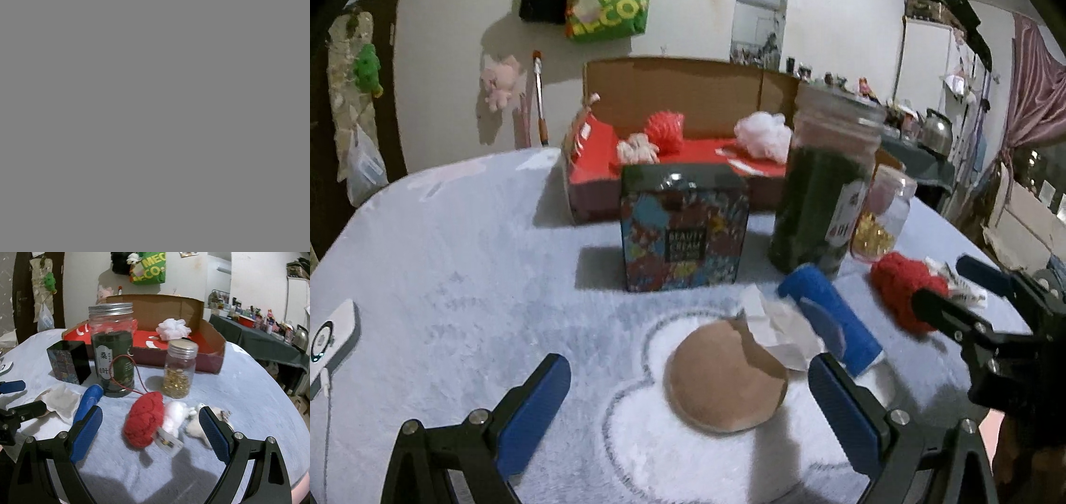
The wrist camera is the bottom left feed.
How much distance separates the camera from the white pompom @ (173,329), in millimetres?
Approx. 357 millimetres
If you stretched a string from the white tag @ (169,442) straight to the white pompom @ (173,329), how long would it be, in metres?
Approx. 0.331 metres
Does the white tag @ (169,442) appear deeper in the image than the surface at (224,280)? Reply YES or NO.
NO
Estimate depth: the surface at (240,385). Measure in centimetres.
Approx. 22.3 centimetres
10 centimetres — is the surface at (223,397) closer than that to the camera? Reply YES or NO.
NO
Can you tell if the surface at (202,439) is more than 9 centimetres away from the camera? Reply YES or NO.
YES
